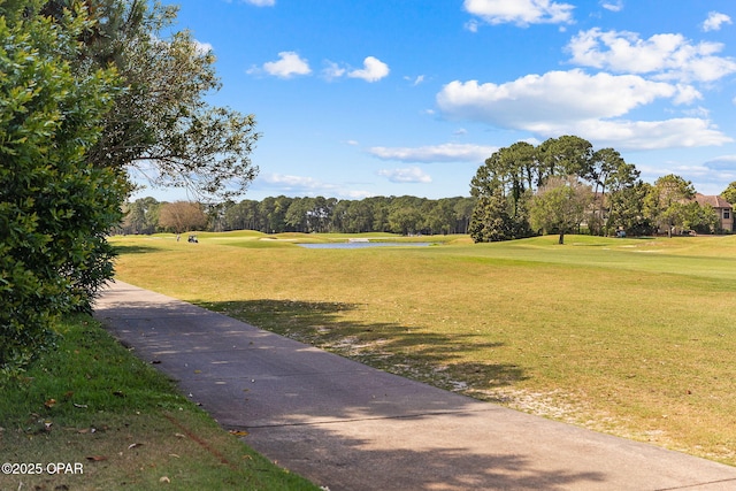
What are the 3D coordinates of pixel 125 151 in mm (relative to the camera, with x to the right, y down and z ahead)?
(-5676, -2211, 14555)

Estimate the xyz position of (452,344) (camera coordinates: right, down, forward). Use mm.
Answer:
(1735, 2030, 12742)

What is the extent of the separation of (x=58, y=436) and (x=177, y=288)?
2040 cm

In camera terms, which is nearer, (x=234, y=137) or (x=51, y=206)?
(x=51, y=206)

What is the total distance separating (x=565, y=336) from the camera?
13.8 m

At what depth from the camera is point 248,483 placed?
4984 millimetres

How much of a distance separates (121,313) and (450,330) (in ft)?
29.3

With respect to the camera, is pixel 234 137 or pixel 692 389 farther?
pixel 234 137

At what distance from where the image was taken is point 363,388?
8805 millimetres

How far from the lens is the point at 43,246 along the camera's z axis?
4992 mm

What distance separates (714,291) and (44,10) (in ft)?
78.8

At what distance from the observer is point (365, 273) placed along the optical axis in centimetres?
3177

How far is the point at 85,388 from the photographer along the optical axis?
7742 mm

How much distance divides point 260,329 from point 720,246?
185ft

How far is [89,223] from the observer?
18.2 ft

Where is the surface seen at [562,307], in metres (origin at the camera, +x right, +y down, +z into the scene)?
(5.98, 1.90, 19.03)

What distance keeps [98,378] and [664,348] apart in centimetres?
1041

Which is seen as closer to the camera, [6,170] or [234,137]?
[6,170]

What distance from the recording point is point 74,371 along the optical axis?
859cm

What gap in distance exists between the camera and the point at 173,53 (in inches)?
597

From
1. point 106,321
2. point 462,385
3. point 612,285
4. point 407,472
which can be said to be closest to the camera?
point 407,472

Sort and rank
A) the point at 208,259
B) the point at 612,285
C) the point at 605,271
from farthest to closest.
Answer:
the point at 208,259
the point at 605,271
the point at 612,285

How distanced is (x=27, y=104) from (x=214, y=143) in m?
12.8
